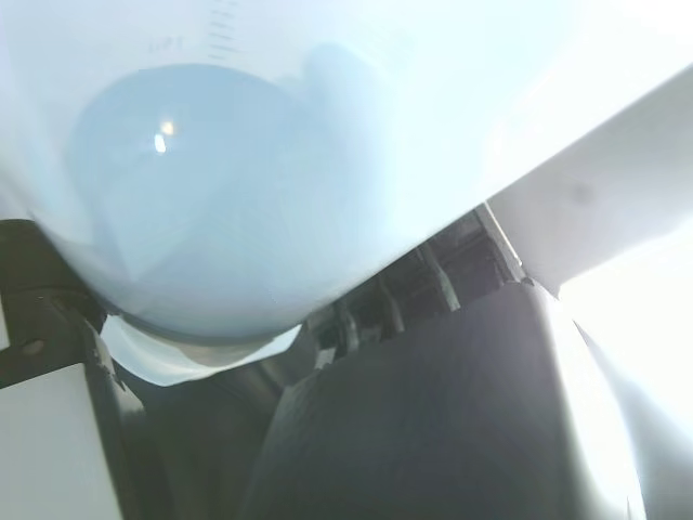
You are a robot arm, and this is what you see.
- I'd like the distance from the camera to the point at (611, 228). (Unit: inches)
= 17.7
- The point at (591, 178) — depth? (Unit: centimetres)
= 43.8
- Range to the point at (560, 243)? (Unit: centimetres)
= 47.4
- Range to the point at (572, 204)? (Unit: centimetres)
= 45.6
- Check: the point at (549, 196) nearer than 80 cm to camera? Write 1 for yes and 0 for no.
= 1
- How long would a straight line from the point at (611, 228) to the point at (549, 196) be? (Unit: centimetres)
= 8.6
